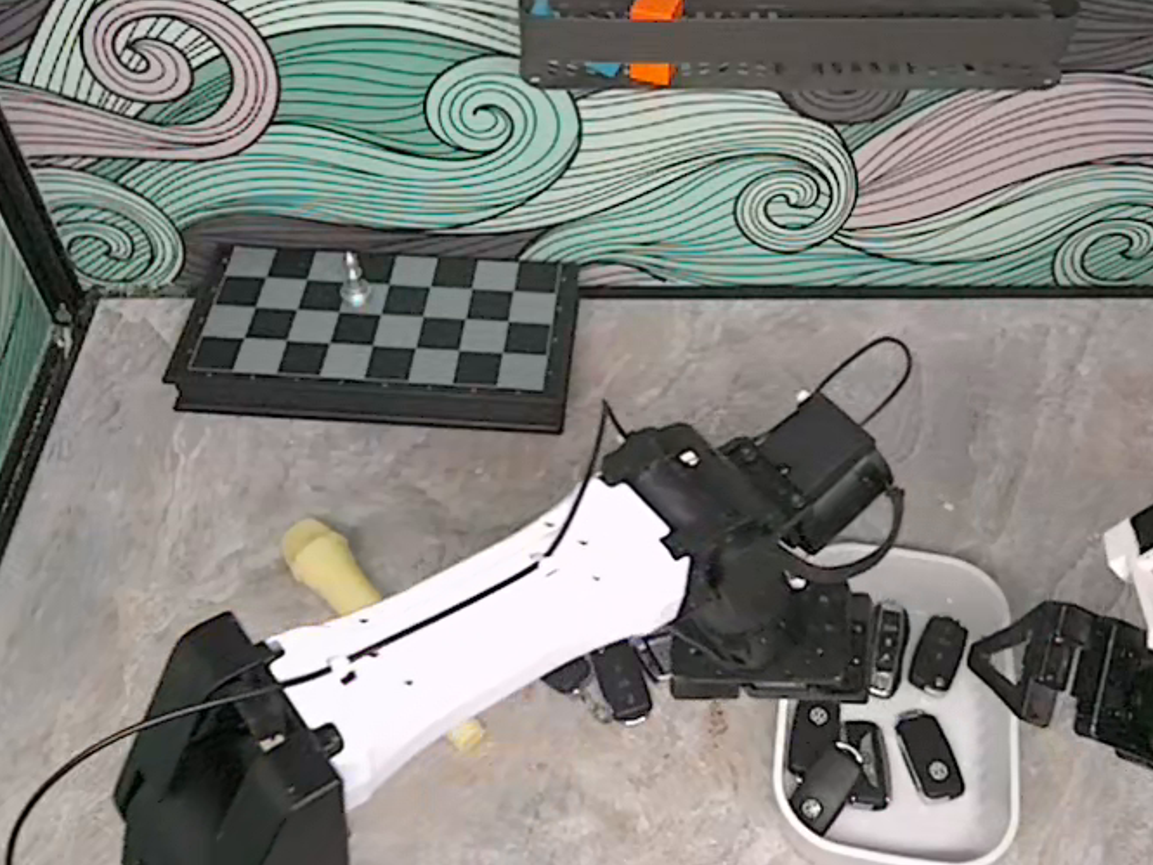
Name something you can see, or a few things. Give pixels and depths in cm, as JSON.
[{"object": "black grey chessboard", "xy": [364, 337], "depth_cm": 115.4}]
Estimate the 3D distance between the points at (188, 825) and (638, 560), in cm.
21.0
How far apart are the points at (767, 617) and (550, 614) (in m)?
0.187
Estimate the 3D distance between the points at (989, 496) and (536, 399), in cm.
40.3
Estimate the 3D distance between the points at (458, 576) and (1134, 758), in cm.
39.9
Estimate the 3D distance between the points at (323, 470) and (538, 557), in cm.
61.4
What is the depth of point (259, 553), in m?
1.055
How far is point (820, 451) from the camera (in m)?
0.639
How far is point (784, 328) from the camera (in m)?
1.212
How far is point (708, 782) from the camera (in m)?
0.920
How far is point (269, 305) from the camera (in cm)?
118.0
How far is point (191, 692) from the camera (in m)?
0.481
